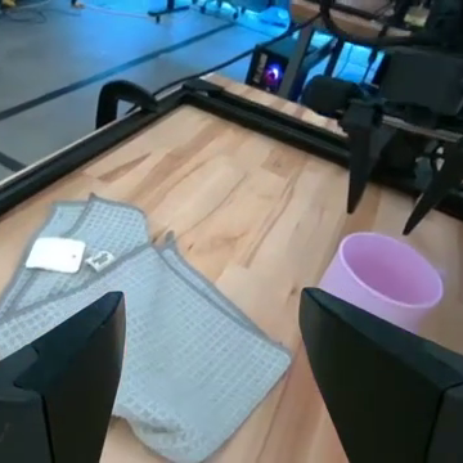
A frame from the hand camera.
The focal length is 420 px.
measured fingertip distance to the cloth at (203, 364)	24.7cm
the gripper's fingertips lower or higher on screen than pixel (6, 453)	higher
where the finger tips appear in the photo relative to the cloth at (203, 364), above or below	above
